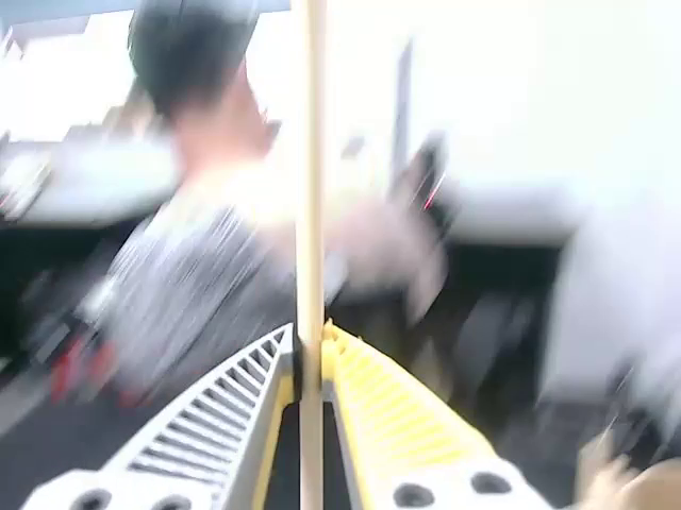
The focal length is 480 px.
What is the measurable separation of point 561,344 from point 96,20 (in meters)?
1.879

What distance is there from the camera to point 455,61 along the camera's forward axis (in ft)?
5.148

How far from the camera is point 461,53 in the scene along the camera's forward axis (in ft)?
5.100

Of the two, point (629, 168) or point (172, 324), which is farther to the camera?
point (629, 168)

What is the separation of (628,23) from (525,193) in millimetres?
538

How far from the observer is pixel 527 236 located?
147.9cm

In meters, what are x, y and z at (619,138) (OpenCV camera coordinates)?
(0.840, -0.320, 1.402)

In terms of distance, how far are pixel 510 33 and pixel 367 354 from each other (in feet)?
5.301

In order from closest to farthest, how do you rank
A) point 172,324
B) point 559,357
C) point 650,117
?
point 172,324 → point 650,117 → point 559,357

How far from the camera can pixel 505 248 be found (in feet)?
4.923

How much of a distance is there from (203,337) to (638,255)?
1432 millimetres

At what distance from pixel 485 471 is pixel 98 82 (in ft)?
5.962

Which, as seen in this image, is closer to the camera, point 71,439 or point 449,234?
point 71,439

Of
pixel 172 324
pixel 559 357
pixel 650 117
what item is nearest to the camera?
pixel 172 324

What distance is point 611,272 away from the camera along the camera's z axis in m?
1.517

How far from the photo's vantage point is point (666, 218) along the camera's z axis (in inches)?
54.35

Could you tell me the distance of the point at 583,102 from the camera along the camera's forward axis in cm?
142.8

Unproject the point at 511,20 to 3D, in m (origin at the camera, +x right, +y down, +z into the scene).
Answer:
(0.549, -0.689, 1.463)

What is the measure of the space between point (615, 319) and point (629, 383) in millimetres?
217

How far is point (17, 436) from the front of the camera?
50.9cm

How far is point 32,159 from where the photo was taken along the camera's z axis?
1.495 metres

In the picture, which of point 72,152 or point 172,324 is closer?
point 172,324

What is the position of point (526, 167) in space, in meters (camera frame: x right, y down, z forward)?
(0.633, -0.263, 1.558)
